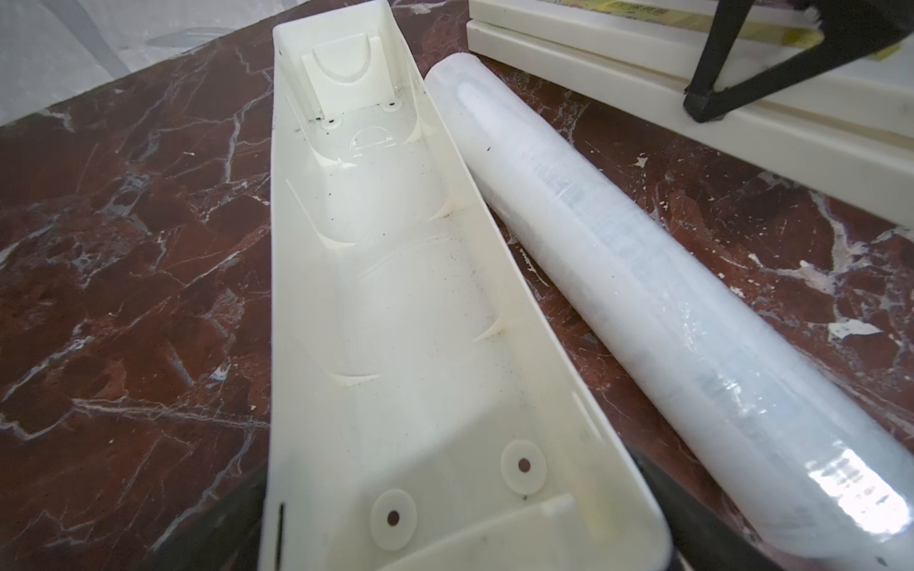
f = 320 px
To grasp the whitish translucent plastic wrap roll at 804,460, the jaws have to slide right.
